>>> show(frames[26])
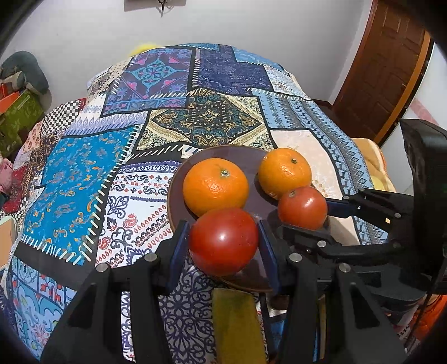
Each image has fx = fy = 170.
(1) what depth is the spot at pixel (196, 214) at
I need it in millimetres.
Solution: 157 mm.
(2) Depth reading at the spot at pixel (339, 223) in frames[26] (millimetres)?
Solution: 199 mm.
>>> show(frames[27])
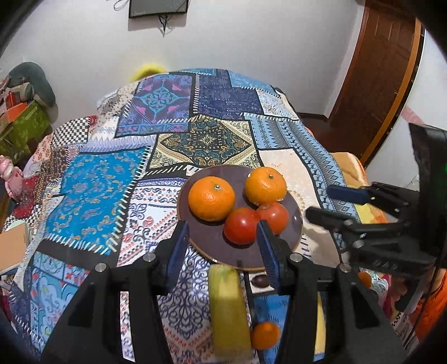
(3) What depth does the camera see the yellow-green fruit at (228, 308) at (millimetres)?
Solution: 137 mm.
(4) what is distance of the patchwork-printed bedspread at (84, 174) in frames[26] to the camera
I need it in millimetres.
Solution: 193 mm.
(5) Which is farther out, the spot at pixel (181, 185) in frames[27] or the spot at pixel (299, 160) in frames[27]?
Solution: The spot at pixel (299, 160) in frames[27].
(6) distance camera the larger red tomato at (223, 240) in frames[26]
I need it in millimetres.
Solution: 94 mm.
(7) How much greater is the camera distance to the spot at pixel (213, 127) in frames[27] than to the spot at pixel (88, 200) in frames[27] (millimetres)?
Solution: 169 mm.
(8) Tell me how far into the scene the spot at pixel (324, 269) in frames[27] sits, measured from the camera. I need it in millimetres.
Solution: 66 mm.
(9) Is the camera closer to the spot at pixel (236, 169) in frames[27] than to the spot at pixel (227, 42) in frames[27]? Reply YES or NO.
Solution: YES.
